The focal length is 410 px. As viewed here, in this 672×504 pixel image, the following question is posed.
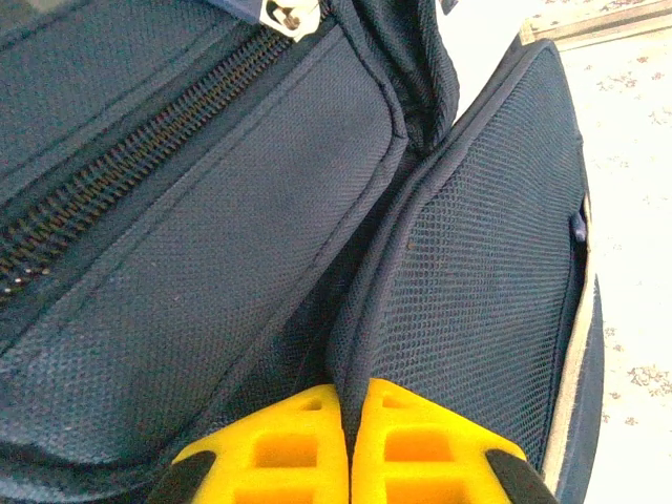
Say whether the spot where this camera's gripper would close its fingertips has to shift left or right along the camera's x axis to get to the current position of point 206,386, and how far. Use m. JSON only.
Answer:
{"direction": "left", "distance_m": 0.029}

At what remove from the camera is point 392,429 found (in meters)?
0.07

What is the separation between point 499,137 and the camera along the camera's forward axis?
143 millimetres

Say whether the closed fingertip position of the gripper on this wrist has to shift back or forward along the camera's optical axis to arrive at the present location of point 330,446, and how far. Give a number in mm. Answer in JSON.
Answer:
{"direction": "back", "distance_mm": 29}

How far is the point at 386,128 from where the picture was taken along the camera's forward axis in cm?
12.1

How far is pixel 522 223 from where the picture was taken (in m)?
0.15

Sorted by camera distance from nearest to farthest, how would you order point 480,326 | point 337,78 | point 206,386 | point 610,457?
point 206,386
point 337,78
point 480,326
point 610,457

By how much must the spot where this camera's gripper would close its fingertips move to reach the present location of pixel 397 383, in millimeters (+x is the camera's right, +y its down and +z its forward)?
(13, -2, 9)

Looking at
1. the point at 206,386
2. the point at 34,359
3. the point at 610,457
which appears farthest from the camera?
the point at 610,457

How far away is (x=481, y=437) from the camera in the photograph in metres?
0.07

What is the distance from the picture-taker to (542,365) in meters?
0.16

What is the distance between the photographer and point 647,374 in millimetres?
506

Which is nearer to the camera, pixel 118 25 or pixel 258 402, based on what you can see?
pixel 118 25

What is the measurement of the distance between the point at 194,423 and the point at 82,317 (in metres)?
0.03

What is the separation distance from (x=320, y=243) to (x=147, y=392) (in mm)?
51

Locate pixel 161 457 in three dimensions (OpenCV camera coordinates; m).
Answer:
(-0.034, 0.039, 0.077)

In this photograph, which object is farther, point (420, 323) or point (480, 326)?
point (480, 326)

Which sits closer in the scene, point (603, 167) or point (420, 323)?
point (420, 323)

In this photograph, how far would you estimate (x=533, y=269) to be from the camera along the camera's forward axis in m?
0.16

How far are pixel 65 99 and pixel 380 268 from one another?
0.07 metres

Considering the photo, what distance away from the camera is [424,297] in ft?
0.37

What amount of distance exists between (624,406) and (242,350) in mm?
597

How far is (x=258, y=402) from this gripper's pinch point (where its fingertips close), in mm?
21

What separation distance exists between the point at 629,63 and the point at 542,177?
0.57 m

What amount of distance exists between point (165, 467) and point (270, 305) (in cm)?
3.8

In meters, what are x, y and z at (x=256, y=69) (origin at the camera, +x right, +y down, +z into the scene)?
(-0.020, -0.042, 0.095)

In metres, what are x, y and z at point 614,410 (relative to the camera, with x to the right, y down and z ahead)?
(0.350, 0.201, 0.521)
